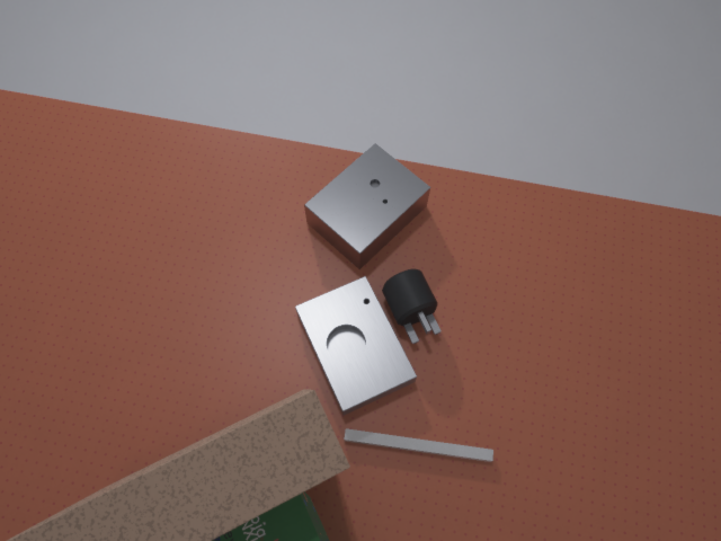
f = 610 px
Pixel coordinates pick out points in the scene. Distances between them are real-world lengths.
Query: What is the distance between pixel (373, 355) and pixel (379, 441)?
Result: about 7.2 cm
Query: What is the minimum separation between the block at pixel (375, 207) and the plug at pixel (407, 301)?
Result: about 3.3 cm
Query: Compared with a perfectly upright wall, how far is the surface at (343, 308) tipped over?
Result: about 90 degrees
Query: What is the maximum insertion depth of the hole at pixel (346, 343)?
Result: about 1.1 cm
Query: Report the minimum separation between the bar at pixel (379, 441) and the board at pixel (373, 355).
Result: about 1.2 cm
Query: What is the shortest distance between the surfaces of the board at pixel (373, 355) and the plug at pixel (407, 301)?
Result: about 0.6 cm
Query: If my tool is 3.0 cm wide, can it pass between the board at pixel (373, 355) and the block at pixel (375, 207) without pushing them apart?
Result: no
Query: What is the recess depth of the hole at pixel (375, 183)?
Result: about 0.6 cm
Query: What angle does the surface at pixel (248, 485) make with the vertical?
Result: about 76 degrees
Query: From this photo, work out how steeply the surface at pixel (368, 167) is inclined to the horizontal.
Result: about 0 degrees
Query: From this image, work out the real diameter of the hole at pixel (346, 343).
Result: about 3.5 cm
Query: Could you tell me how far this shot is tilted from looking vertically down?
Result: about 24 degrees
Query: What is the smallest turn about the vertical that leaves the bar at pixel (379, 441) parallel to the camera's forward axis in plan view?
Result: about 83 degrees
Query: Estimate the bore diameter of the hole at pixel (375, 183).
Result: about 1.0 cm
